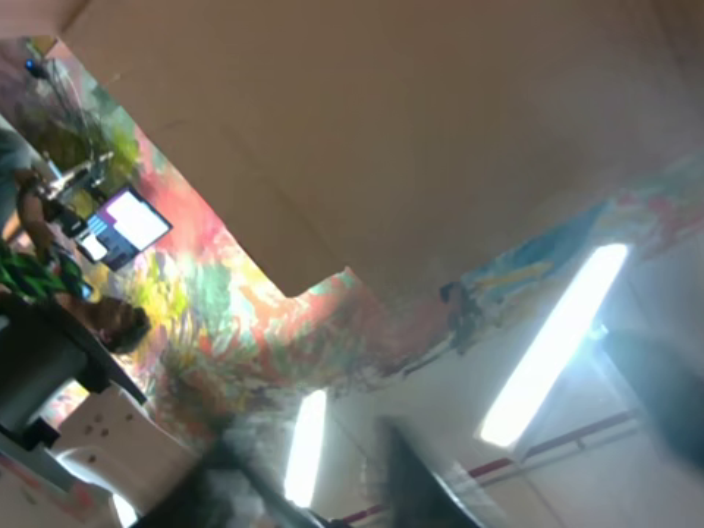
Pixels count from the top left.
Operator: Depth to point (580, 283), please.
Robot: roughly 2198 millimetres
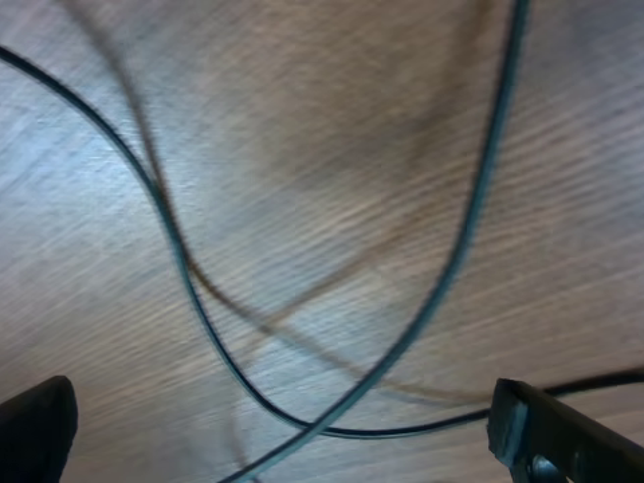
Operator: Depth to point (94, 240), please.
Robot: roughly 156 millimetres
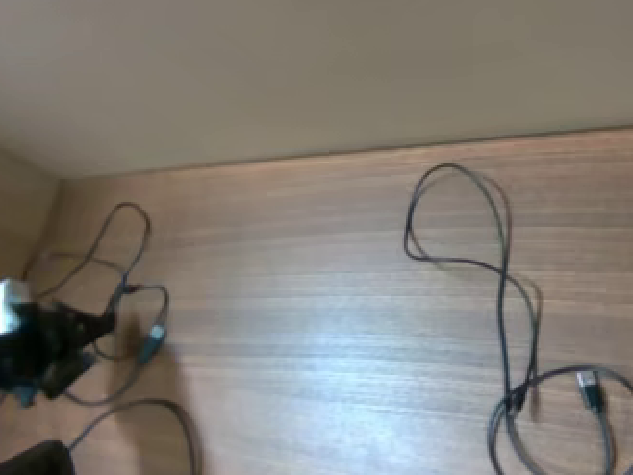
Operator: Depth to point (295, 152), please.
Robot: roughly 770 millimetres
